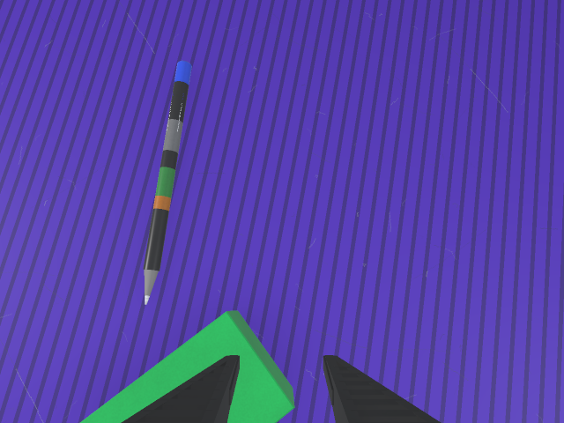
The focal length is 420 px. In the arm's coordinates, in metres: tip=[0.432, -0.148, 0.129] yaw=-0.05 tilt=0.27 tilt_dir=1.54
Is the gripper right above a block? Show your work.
Block: at (197, 354)
Where the gripper would land: (282, 344)
Error right in the image ≈ -0.036 m
Error up in the image ≈ 0.000 m
Image right, in the arm's axes = (cos(yaw), sin(yaw)) = (cos(-0.05), sin(-0.05)) = (0.999, -0.050)
Image up, in the arm's axes = (-sin(yaw), cos(yaw)) = (0.050, 0.999)
Move = error right × image right + error up × image up = -0.036 × (0.999, -0.050) + 0.000 × (0.050, 0.999) = (-0.036, 0.002) m
Goal = tip + move = (0.432, -0.148) + (-0.036, 0.002) = (0.396, -0.146) m
Distance to move = √((-0.036)² + 0.002²) = 0.036 m
Lined up (within 0.02 m)? 0.036 ≥ 0.02, so no
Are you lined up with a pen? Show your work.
Pen: at (166, 176)
Where the gripper would land: (282, 344)
Error right in the image ≈ -0.066 m
Error up in the image ≈ 0.093 m
Image right, in the arm's axes = (cos(yaw), sin(yaw)) = (cos(-0.05), sin(-0.05)) = (0.999, -0.050)
Image up, in the arm's axes = (-sin(yaw), cos(yaw)) = (0.050, 0.999)
Move = error right × image right + error up × image up = -0.066 × (0.999, -0.050) + 0.093 × (0.050, 0.999) = (-0.061, 0.096) m
Goal = tip + move = (0.432, -0.148) + (-0.061, 0.096) = (0.371, -0.052) m
Distance to move = √((-0.061)² + 0.096²) = 0.114 m
Lined up (within 0.02 m)? 0.114 ≥ 0.02, so no
